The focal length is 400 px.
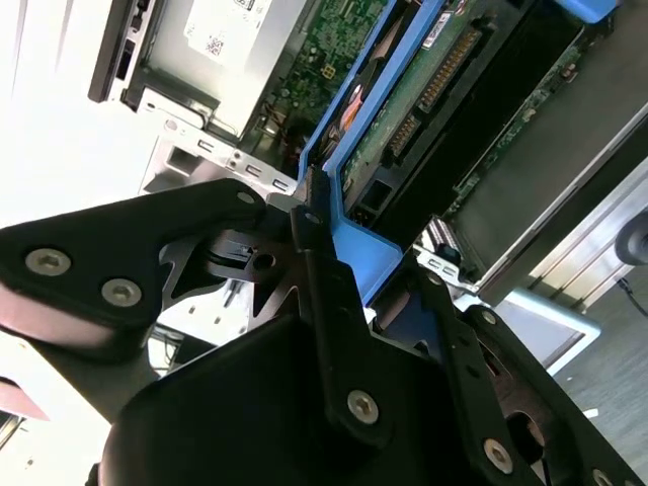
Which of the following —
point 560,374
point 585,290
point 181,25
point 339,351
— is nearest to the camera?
point 339,351

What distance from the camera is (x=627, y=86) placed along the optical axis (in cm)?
30.0

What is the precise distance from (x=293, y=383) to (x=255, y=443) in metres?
0.014

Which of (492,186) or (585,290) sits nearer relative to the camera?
(492,186)

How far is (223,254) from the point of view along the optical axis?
0.104 meters

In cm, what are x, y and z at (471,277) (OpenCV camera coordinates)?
(13.2, 3.3, 35.6)

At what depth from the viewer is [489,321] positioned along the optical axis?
0.116 meters

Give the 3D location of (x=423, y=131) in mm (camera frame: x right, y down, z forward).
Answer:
(30, -33, 120)

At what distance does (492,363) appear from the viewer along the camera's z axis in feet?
0.351

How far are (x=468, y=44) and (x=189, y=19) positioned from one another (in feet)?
0.693

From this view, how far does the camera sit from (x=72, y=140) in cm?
45.6

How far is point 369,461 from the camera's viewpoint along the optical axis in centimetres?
6.3

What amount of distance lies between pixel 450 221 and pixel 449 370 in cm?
41.2

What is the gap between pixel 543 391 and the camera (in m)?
0.097

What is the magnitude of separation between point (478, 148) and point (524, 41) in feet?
0.099

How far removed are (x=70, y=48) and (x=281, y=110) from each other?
22.5cm

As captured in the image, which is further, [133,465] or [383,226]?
[383,226]

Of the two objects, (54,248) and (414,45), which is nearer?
(54,248)

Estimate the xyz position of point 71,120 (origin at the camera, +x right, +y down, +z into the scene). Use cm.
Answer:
(-28.2, -13.4, 44.5)

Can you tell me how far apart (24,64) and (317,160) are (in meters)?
0.400

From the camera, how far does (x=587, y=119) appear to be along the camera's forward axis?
32.4cm

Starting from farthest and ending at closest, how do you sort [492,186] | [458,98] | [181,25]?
[492,186] → [181,25] → [458,98]

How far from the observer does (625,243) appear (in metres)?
0.511
